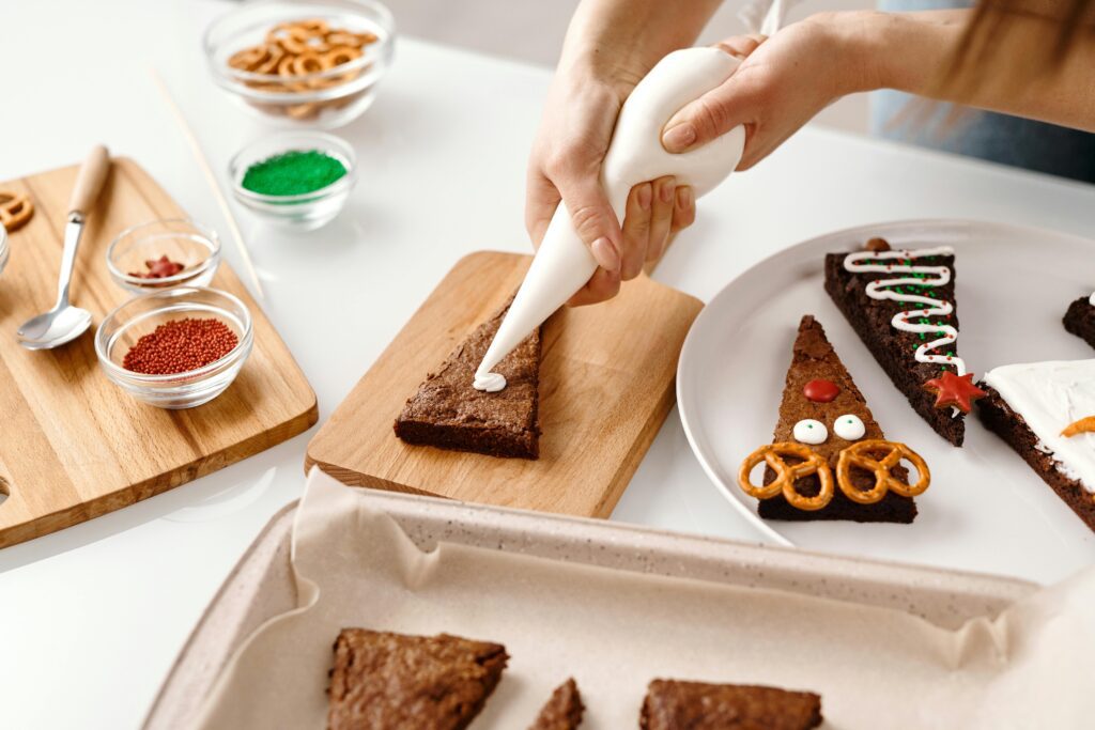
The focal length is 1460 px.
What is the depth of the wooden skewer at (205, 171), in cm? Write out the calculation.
Endpoints: (156, 68), (264, 295)
Real size ≈ 14.8 cm
Apparent size = √((264 − 156)² + (295 − 68)²) = 251 px
Depth = focal length × real size ÷ apparent size = 1460 × 14.8 ÷ 251 = 86.1 cm
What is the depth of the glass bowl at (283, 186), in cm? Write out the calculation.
Endpoints: (228, 180), (356, 180)
Real size ≈ 7.1 cm
Apparent size = 356 − 228 = 128 px
Depth = focal length × real size ÷ apparent size = 1460 × 7.1 ÷ 128 = 81.0 cm
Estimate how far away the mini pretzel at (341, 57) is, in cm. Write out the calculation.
Endpoints: (327, 66), (364, 52)
Real size ≈ 2.4 cm
Apparent size = √((364 − 327)² + (66 − 52)²) = 40 px
Depth = focal length × real size ÷ apparent size = 1460 × 2.4 ÷ 40 = 87.6 cm
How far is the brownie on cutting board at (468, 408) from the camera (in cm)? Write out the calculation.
Endpoints: (506, 306), (506, 458)
Real size ≈ 7.0 cm
Apparent size = 458 − 306 = 152 px
Depth = focal length × real size ÷ apparent size = 1460 × 7.0 ÷ 152 = 67.2 cm
